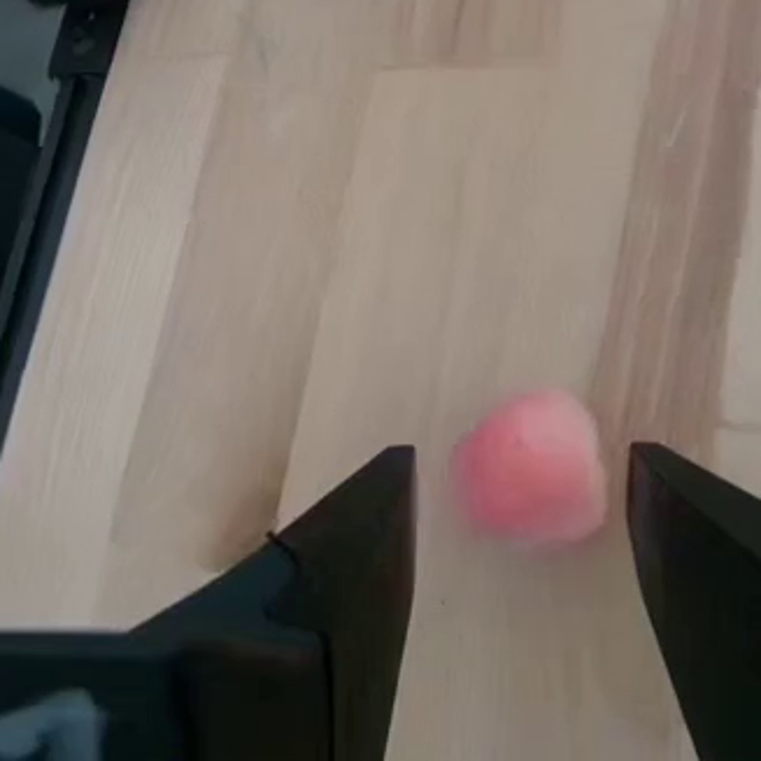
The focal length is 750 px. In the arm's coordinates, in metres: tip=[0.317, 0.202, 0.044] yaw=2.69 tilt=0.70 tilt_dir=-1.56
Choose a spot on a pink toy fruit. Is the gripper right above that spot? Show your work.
Pink toy fruit: pixel (531, 471)
Spot straight below the gripper: (571, 489)
Gap right in the image: about -0.007 m
Gap up in the image: about 0.003 m
Image right, in the arm's axes = (cos(yaw), sin(yaw)) = (cos(2.69), sin(2.69)) = (-0.900, 0.436)
Image up, in the arm's axes = (-sin(yaw), cos(yaw)) = (-0.436, -0.900)
Move = gap right * image right + gap up * image up = -0.007 * (-0.900, 0.436) + 0.003 * (-0.436, -0.900) = (0.005, -0.006) m
Goal = tip + move = (0.317, 0.202) + (0.005, -0.006) = (0.322, 0.196) m
Length of the move = sqrt(0.005^2 + (-0.006)^2) = 0.008 m
Lined up (within 0.02 m)? 0.008 < 0.02, so yes
